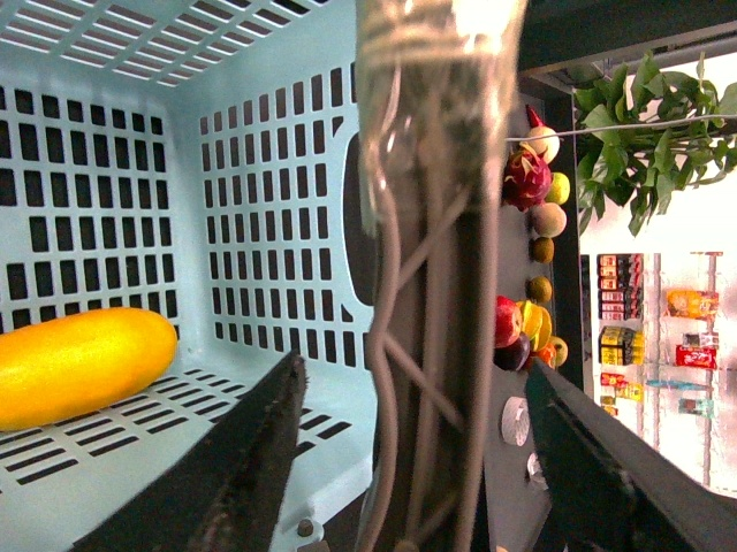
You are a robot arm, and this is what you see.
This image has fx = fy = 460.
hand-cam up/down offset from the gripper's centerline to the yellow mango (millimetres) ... 95 down
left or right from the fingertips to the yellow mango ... left
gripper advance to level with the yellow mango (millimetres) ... 109
